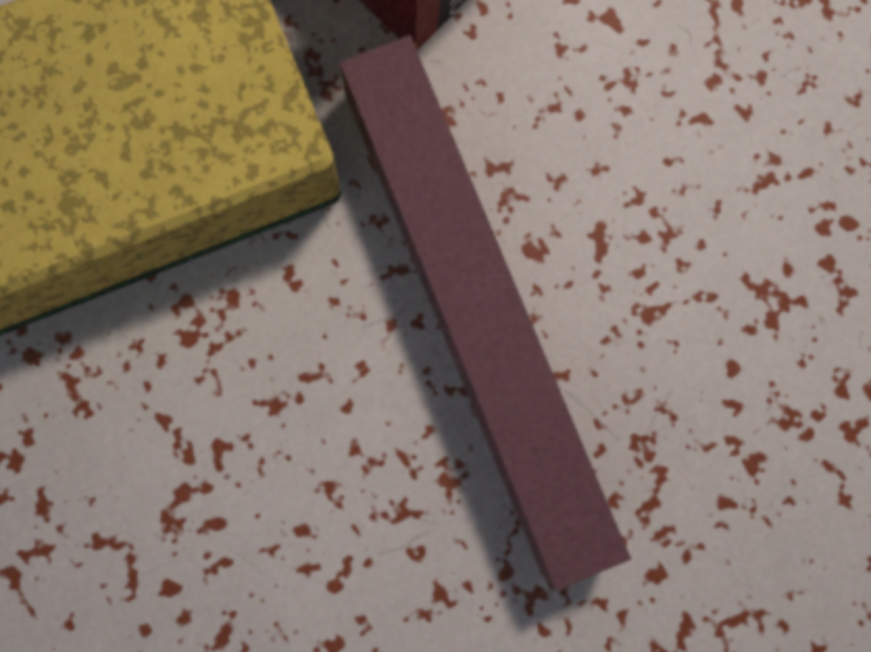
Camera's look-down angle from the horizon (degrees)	84
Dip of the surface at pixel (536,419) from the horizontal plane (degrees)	0
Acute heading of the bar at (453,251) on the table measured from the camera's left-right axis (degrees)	68
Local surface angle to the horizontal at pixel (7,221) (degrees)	0
